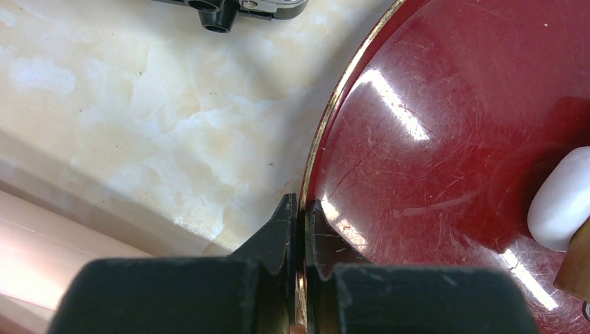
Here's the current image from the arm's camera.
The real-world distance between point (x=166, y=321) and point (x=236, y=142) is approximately 12.1 centimetres.
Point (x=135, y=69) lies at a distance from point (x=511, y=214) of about 20.7 centimetres.
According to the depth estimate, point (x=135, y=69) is 13.5 centimetres from the camera.
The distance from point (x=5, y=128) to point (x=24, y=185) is 2.7 centimetres.
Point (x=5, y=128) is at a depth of 13.2 centimetres.
